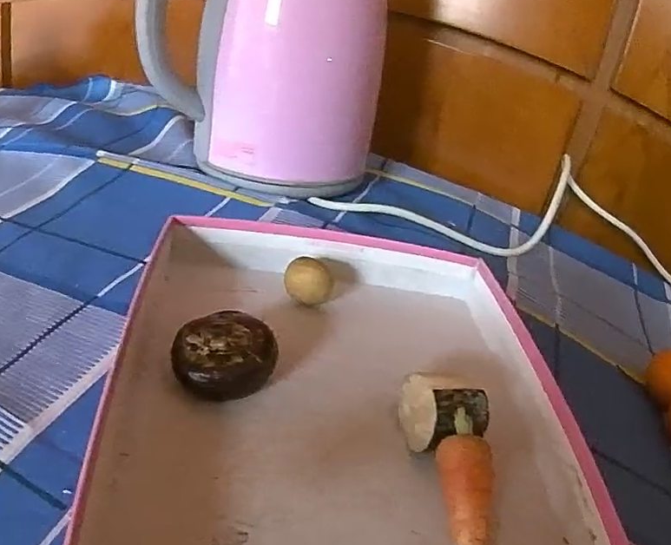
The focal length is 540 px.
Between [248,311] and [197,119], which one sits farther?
[197,119]

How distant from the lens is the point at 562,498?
0.198 meters

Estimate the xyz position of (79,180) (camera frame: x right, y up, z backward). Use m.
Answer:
(-0.200, 0.085, -0.393)

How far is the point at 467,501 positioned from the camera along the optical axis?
174 millimetres

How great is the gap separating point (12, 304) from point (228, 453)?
157 mm

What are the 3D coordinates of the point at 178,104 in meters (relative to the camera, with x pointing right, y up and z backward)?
(-0.116, 0.136, -0.391)

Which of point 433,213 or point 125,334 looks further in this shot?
point 433,213

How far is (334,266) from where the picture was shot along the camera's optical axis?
315 mm

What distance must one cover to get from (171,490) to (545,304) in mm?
299

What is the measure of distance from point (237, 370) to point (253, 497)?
5.2 centimetres

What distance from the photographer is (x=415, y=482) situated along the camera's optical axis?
0.652ft

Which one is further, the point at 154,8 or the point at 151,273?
the point at 154,8

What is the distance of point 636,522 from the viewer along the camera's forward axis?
0.217m

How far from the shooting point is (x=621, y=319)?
397 millimetres

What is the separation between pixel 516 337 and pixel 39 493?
23.3 centimetres

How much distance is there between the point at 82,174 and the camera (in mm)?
402

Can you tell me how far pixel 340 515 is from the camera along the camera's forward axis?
17.8cm
